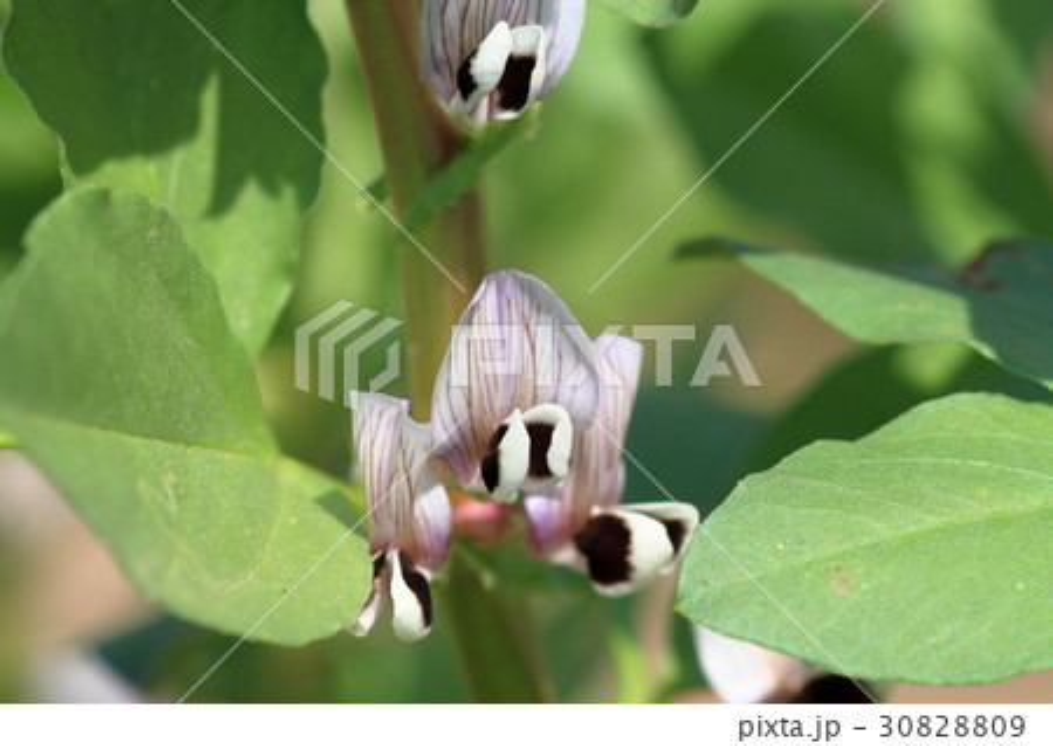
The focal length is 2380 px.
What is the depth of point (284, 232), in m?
0.28
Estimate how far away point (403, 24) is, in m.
0.26
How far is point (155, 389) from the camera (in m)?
0.23
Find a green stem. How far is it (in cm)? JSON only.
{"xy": [494, 639], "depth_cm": 28.8}
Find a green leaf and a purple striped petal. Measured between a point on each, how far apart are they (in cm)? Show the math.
Green leaf: pixel (464, 169), depth: about 25.8 cm
Purple striped petal: pixel (508, 370), depth: about 25.4 cm
Difference in the image plane: about 2.2 cm
Depth difference = 25.8 - 25.4 = 0.4 cm
Total distance = sqrt(difference in the image plane^2 + depth difference^2) = sqrt(2.2^2 + 0.4^2) = 2.2 cm
